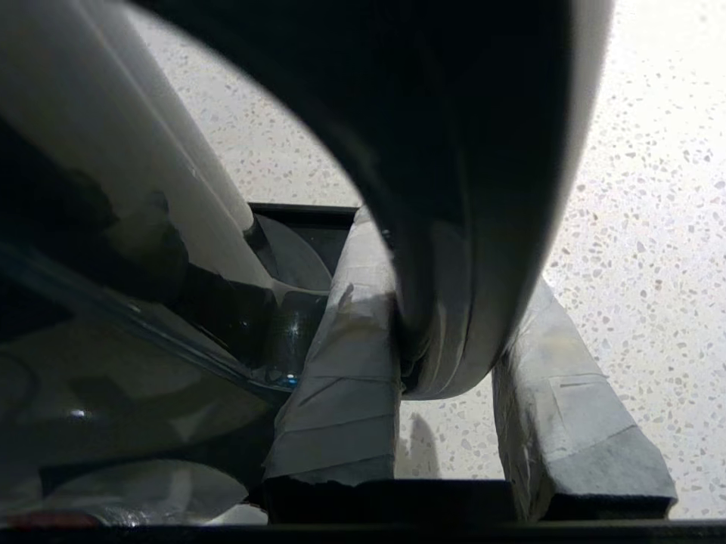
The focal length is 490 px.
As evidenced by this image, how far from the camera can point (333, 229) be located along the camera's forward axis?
0.833ft

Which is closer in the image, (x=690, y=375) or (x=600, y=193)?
(x=690, y=375)

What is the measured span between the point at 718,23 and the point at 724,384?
212mm

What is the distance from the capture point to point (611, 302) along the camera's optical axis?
23.1 centimetres

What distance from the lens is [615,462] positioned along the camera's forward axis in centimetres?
6.3

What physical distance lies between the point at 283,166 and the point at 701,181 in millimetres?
227

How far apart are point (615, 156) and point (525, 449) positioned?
23.5 centimetres

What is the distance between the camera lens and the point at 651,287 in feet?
0.756

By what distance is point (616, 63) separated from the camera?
27.4 cm

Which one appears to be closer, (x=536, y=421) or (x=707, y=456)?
(x=536, y=421)

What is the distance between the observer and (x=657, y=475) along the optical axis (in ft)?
0.202

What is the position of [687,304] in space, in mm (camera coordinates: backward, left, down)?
(-225, -158, 16)

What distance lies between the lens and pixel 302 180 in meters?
0.275

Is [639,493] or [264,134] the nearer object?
[639,493]

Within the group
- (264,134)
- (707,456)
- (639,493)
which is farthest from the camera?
(264,134)

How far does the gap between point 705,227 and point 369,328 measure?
22.9 cm

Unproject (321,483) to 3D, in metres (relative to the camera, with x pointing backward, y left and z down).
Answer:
(-0.065, 0.005, 0.028)

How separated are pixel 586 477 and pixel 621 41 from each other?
0.299 meters

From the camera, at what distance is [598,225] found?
24.5 cm

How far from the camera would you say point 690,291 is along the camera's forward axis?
0.743ft

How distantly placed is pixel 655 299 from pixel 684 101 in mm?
120

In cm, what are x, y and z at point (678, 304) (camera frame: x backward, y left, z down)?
(-22.6, -15.4, 1.6)

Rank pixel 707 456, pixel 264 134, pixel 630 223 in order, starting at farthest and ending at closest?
1. pixel 264 134
2. pixel 630 223
3. pixel 707 456
